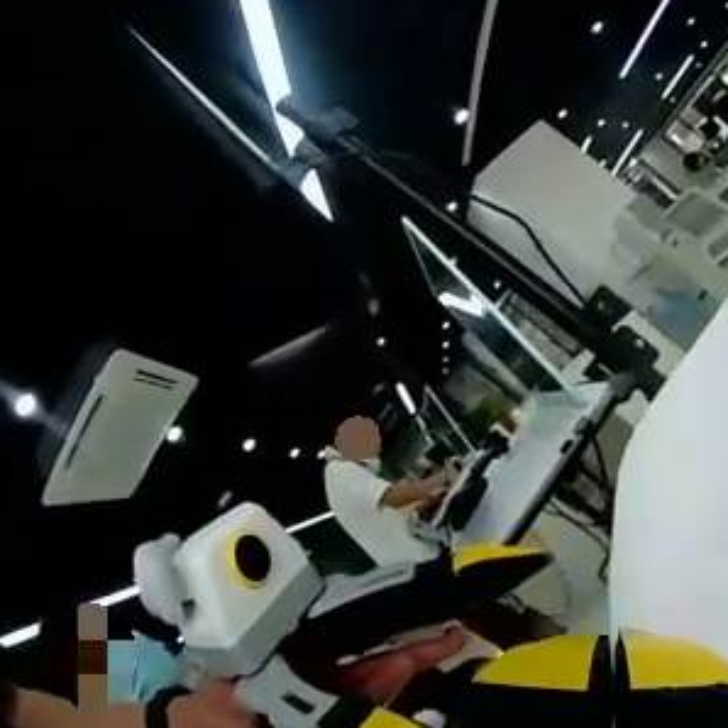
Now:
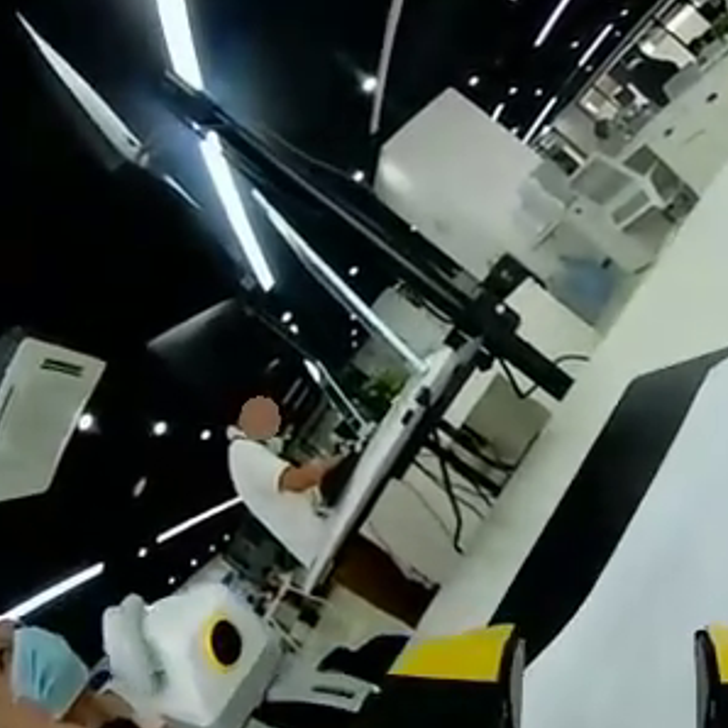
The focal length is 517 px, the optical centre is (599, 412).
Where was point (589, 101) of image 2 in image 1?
[675, 133]
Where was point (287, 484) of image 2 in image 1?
[388, 502]
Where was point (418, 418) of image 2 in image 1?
[574, 447]
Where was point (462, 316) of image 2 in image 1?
[600, 348]
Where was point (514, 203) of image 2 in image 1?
[610, 236]
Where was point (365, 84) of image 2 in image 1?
[457, 115]
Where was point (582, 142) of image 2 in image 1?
[671, 175]
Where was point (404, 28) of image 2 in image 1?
[492, 59]
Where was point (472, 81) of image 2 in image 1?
[561, 114]
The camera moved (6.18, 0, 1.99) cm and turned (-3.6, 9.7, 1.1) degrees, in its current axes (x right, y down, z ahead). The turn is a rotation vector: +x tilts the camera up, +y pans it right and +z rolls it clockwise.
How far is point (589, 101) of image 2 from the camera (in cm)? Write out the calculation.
Same point in image 1: (675, 133)
Lens distortion: too large to triangulate
Depth by eye ≈ 467.9 cm
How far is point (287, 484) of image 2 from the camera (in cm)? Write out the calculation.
Same point in image 1: (388, 502)
Lens distortion: too large to triangulate
Depth by eye ≈ 174.2 cm
